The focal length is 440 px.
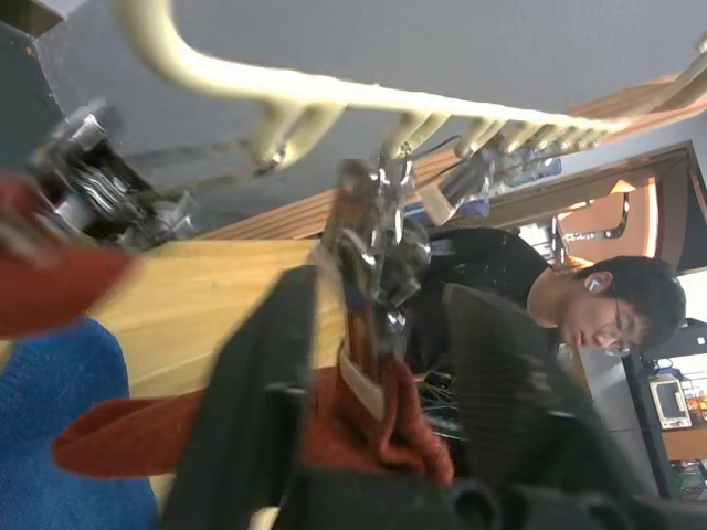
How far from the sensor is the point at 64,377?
28.4 centimetres

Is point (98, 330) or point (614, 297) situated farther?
point (614, 297)

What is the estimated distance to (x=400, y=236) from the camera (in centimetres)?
10.3

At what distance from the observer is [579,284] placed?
896 millimetres

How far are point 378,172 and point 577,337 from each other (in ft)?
3.065

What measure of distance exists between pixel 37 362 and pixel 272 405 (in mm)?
284

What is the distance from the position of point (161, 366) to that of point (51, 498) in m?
0.110

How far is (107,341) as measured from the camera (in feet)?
1.034

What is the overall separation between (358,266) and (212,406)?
4.9 cm

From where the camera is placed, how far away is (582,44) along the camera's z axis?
476 millimetres

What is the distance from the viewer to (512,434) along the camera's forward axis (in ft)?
0.225

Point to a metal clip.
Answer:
[376,248]

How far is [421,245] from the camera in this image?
0.341ft

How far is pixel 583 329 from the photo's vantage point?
0.885 metres

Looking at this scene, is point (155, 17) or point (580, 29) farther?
point (580, 29)

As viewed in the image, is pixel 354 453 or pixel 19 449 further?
pixel 19 449

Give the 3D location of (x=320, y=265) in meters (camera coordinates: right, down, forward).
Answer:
(-0.008, 0.000, 0.109)

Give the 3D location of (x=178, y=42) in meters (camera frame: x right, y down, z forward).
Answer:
(-0.040, -0.050, 0.097)
